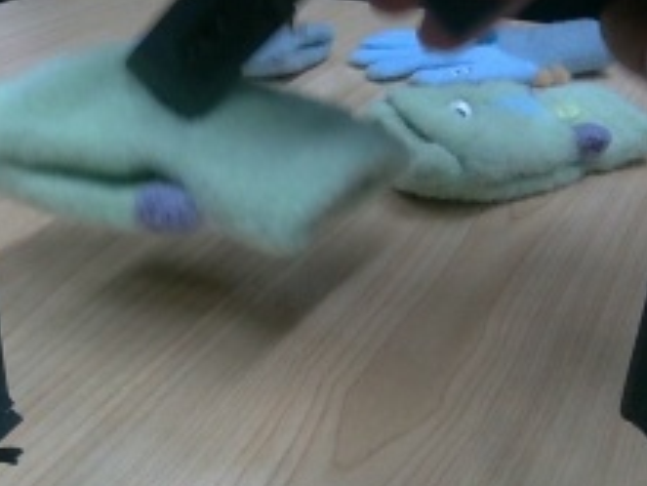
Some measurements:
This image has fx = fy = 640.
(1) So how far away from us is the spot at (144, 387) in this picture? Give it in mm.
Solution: 171 millimetres
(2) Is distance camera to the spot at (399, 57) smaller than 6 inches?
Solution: no
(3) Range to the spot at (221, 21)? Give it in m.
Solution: 0.142 metres
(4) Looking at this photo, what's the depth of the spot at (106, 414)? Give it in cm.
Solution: 16.2 centimetres
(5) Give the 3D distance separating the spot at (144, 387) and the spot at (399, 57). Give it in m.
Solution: 0.259 metres
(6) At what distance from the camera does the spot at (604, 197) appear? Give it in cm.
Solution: 25.7 centimetres
